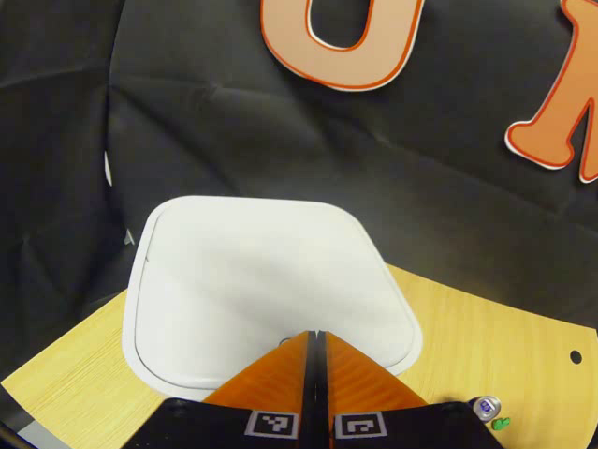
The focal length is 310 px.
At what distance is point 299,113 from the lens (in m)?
0.511

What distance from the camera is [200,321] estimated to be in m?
0.176

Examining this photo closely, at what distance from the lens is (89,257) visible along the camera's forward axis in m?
0.722

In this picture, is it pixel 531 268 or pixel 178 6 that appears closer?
pixel 178 6

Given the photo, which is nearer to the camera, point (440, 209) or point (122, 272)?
point (440, 209)

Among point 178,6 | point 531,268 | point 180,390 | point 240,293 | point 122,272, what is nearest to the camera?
point 180,390

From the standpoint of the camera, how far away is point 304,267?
0.244 meters

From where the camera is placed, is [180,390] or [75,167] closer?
[180,390]

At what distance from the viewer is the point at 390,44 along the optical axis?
1.114 feet

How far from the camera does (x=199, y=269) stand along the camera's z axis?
0.696ft

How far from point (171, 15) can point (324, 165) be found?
1.565 ft

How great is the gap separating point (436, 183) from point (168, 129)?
0.582 m

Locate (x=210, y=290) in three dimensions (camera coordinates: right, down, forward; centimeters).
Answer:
(-6.2, 5.3, 20.0)

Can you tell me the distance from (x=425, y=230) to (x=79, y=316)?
3.270ft

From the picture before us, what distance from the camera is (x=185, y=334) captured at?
16.4cm

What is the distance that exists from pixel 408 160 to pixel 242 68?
0.358 meters

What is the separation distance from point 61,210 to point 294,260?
67.1 cm

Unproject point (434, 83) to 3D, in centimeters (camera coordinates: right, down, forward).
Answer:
(19.7, -22.6, 35.6)

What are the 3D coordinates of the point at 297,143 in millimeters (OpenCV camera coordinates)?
(-4, -177, 562)

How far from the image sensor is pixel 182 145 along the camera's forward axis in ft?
2.124

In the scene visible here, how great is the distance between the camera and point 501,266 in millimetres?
527

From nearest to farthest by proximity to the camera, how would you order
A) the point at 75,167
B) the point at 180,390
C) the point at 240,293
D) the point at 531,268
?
the point at 180,390 → the point at 240,293 → the point at 531,268 → the point at 75,167

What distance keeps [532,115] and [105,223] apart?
1024mm
